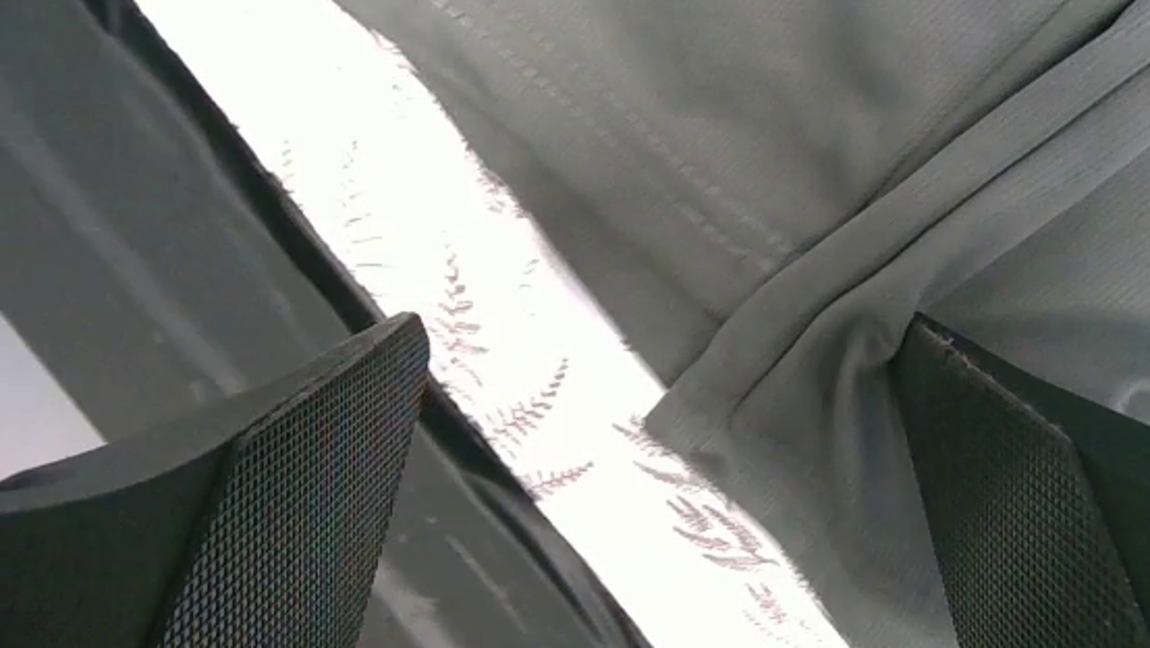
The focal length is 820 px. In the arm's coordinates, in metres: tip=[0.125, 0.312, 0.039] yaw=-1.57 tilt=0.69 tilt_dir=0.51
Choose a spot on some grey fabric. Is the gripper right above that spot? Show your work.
Grey fabric: at (841, 30)
Going straight down, the gripper lands at: (701, 289)
Offset right in the picture ≈ 0.027 m
Offset up in the picture ≈ 0.054 m
Picture right, in the arm's axes = (cos(yaw), sin(yaw)) = (cos(-1.57), sin(-1.57)) = (0.001, -1.000)
Picture up, in the arm's axes = (-sin(yaw), cos(yaw)) = (1.000, 0.001)
Move = offset right * picture right + offset up * picture up = 0.027 * (0.001, -1.000) + 0.054 * (1.000, 0.001) = (0.054, -0.027) m
Target = tip + move = (0.125, 0.312) + (0.054, -0.027) = (0.179, 0.285) m
Distance to move = sqrt(0.054^2 + (-0.027)^2) = 0.060 m
Lined up (within 0.02 m)? 0.060 >= 0.02, so no
